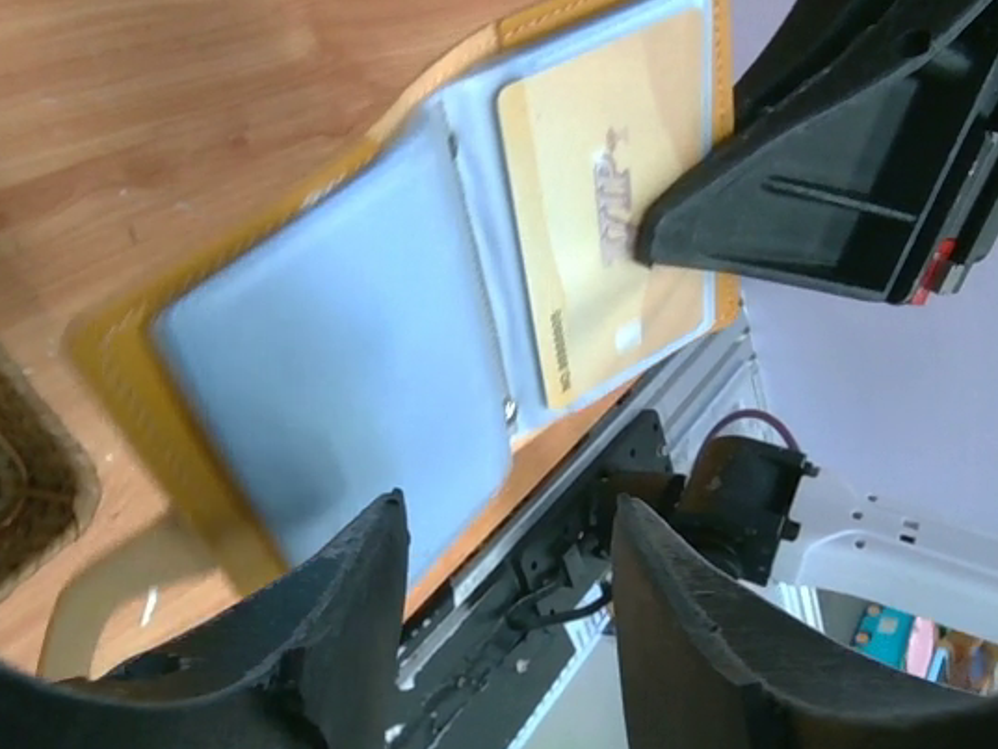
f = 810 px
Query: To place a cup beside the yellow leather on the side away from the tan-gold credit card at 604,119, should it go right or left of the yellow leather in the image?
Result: left
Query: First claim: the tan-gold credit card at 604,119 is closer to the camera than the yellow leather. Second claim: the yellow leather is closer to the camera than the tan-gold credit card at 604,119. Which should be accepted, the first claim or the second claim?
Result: the second claim
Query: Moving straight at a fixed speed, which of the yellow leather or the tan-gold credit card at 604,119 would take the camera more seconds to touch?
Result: the tan-gold credit card
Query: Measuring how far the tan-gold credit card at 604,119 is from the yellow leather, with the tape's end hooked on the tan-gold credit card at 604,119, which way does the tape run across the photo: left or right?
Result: left
